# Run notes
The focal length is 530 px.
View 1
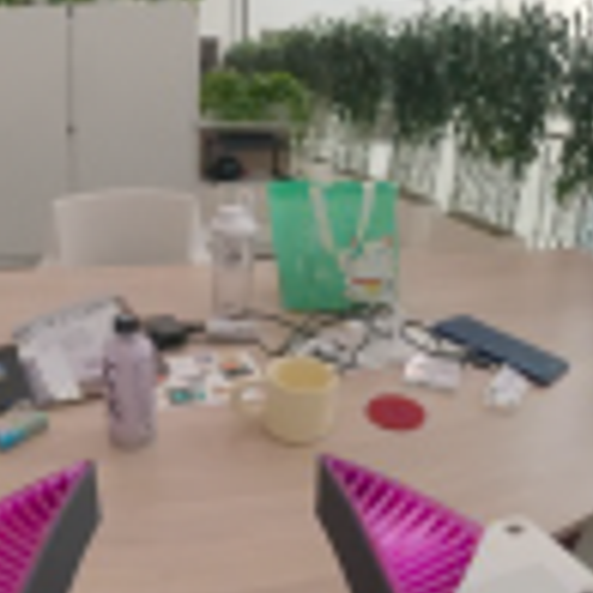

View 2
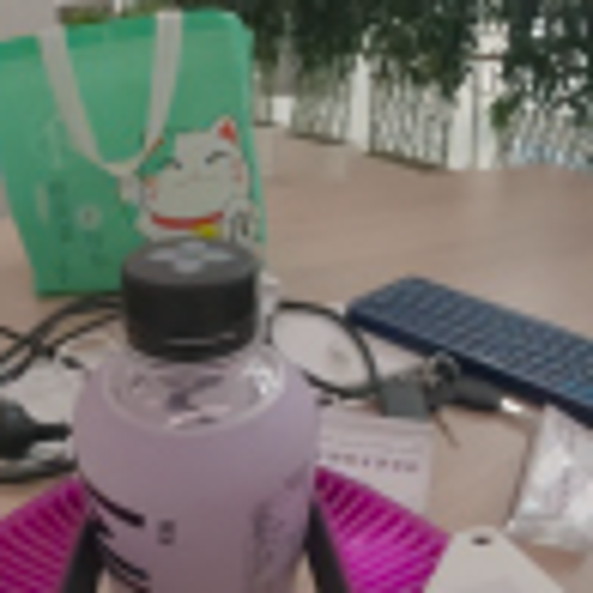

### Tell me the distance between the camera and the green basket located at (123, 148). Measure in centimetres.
Relative to the camera, the green basket located at (123, 148) sits at a depth of 43.5 cm.

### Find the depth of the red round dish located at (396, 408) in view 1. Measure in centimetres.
From where the picture was taken, the red round dish located at (396, 408) in view 1 is about 76.9 cm away.

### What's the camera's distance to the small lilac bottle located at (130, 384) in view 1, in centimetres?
Seen from the camera, the small lilac bottle located at (130, 384) in view 1 lies at a depth of 58.9 cm.

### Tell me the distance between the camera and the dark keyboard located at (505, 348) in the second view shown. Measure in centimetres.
The dark keyboard located at (505, 348) in the second view shown has a depth from the camera of 40.1 cm.

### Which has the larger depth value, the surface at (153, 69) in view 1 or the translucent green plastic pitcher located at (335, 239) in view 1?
Ranking the surface at (153, 69) in view 1 and the translucent green plastic pitcher located at (335, 239) in view 1 by depth, the farther comes out as the surface at (153, 69) in view 1.

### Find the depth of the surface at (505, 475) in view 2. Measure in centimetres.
The distance from the camera to the surface at (505, 475) in view 2 comes out to 28.8 cm.

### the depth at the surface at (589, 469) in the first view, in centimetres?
The depth of the surface at (589, 469) in the first view is 62.5 cm.

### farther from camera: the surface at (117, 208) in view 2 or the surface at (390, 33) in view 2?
From the camera's viewpoint, the farther of the surface at (117, 208) in view 2 and the surface at (390, 33) in view 2 is the surface at (390, 33) in view 2.

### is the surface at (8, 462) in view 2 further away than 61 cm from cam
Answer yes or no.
no

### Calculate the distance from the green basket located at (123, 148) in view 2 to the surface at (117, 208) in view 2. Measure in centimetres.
The direct distance between the green basket located at (123, 148) in view 2 and the surface at (117, 208) in view 2 works out to 5.6 cm.

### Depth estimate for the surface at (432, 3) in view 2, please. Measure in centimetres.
The estimated depth of the surface at (432, 3) in view 2 from the camera is 242.7 cm.

